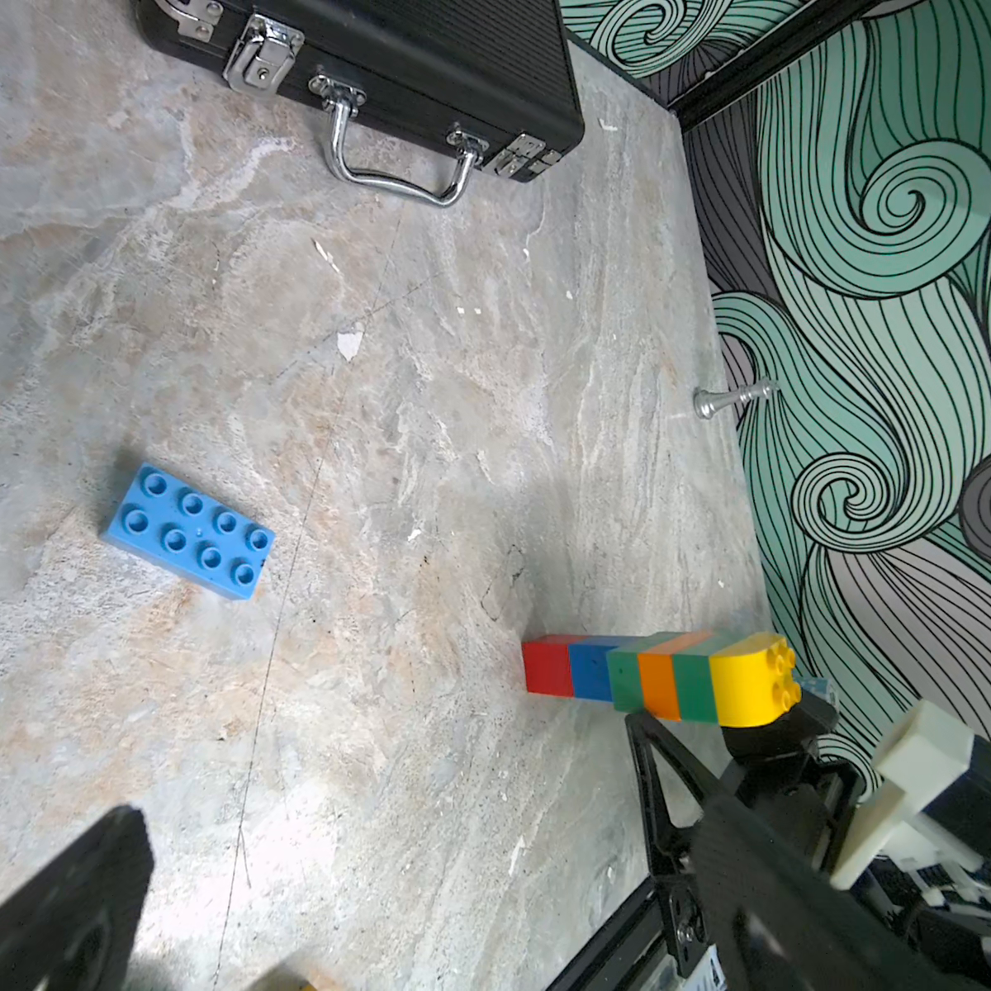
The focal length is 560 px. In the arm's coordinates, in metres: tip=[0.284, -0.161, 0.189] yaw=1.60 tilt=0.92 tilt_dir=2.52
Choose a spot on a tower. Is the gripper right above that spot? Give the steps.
Tower: at (661, 678)
Where the gripper would land: (153, 713)
Error right in the picture: about 0.226 m
Error up in the picture: about 0.008 m
Picture right, in the arm's axes = (cos(yaw), sin(yaw)) = (cos(1.60), sin(1.60)) = (-0.029, 1.000)
Picture up, in the arm's axes = (-sin(yaw), cos(yaw)) = (-1.000, -0.029)
Move = error right * picture right + error up * picture up = 0.226 * (-0.029, 1.000) + 0.008 * (-1.000, -0.029) = (-0.015, 0.226) m
Target = tip + move = (0.284, -0.161) + (-0.015, 0.226) = (0.269, 0.065) m
Distance to move = sqrt((-0.015)^2 + 0.226^2) = 0.226 m
Lined up (within 0.02 m)? 0.226 >= 0.02, so no
